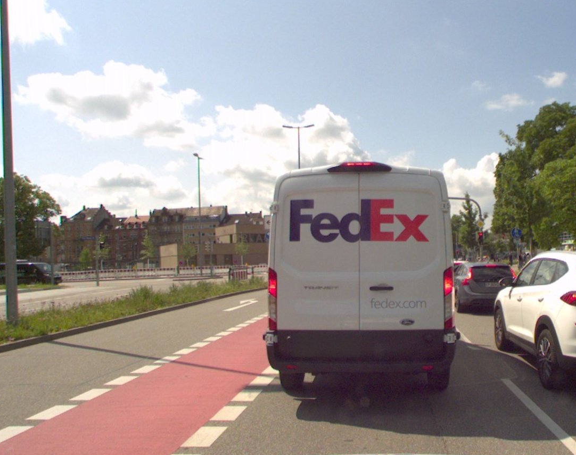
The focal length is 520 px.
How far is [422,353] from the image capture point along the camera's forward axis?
504 centimetres

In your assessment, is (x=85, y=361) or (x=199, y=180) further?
(x=199, y=180)

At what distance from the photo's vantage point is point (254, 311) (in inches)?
621

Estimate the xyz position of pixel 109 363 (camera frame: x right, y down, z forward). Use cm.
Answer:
(-263, 207, 830)

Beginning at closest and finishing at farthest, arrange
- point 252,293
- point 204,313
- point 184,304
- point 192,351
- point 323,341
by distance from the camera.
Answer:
point 323,341 < point 192,351 < point 204,313 < point 184,304 < point 252,293

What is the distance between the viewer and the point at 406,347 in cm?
501

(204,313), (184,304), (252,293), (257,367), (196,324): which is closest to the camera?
(257,367)

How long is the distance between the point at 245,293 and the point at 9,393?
56.9 ft

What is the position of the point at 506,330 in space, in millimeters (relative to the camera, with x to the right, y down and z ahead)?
(3559, 1652, 7827)

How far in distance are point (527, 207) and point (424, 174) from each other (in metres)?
15.4

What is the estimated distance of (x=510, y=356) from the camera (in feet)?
24.8

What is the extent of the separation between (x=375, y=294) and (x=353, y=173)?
127 cm

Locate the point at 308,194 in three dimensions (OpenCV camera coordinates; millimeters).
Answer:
(254, -338, 5506)

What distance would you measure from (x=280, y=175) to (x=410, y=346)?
2227 millimetres

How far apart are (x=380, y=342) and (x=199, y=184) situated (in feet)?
170

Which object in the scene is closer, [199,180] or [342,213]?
[342,213]

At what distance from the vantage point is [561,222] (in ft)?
108

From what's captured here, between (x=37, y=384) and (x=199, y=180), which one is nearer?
(x=37, y=384)

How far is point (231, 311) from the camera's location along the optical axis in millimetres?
16083

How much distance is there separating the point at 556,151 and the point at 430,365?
59.4 metres

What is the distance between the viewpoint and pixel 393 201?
17.3 ft

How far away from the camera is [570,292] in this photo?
211 inches

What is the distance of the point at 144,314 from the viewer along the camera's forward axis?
14755mm
